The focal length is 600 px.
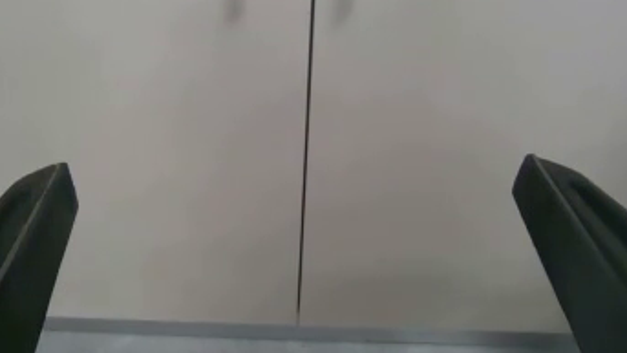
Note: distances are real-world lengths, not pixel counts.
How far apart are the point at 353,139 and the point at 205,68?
15.3cm

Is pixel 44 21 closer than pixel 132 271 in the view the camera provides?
Yes

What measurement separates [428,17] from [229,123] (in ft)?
0.631

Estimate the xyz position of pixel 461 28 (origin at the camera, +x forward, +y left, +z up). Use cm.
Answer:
(48.5, -11.5, 11.6)

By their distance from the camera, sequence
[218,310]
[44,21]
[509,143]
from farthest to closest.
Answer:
[218,310]
[509,143]
[44,21]

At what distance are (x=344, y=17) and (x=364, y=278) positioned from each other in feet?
1.142

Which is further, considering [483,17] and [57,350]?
[57,350]

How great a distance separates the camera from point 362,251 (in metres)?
0.676

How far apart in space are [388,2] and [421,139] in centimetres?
14.4

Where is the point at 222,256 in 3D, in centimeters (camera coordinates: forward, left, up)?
(67.3, 10.5, -9.2)

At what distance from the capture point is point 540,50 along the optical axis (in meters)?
0.502

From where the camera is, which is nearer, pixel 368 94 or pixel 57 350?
pixel 368 94

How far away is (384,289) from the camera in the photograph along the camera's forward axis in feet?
2.404

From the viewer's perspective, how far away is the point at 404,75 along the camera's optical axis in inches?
20.24

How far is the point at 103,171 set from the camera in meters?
0.572

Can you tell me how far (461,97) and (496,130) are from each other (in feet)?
0.177

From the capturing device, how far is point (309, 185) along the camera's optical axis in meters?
0.600

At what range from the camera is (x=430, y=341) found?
902 millimetres

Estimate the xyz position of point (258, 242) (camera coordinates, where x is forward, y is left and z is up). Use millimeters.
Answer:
(658, 61, -73)

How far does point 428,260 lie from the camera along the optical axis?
0.693 meters

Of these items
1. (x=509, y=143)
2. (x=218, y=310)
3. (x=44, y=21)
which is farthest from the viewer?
(x=218, y=310)

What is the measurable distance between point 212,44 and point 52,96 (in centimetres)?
15.5

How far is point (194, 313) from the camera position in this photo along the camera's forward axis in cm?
75.0
